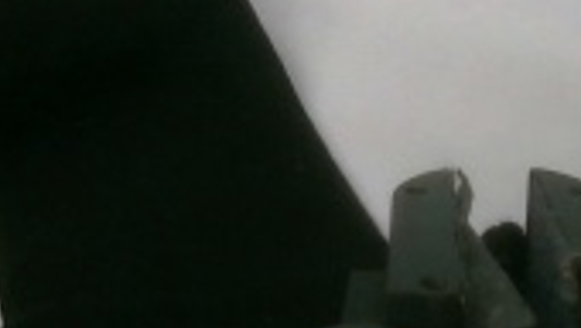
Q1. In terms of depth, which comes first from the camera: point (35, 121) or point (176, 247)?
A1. That's point (176, 247).

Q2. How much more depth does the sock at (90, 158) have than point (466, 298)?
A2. That's about 10.1 cm.

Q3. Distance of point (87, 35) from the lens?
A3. It's roughly 18.4 cm from the lens.

